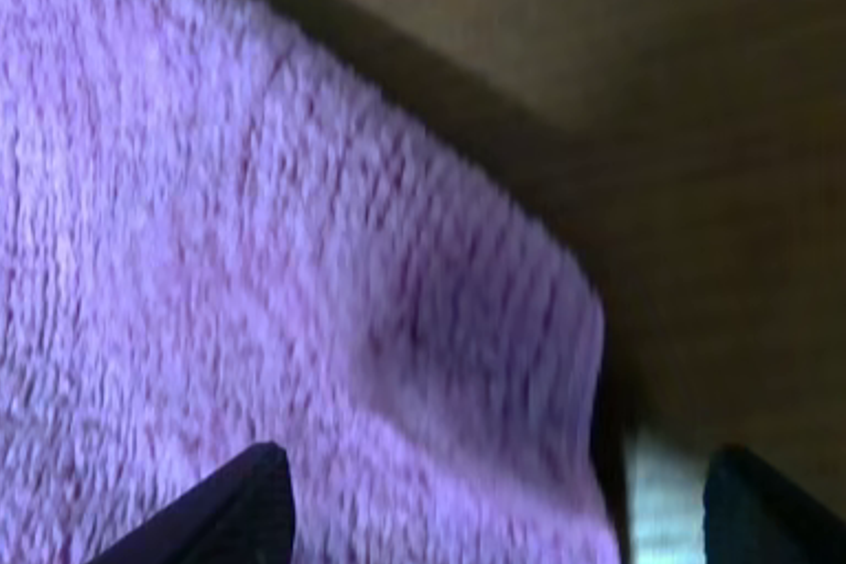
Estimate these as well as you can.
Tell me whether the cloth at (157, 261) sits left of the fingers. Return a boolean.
true

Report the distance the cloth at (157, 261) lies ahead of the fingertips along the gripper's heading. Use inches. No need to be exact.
2 inches

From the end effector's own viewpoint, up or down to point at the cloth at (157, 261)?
up

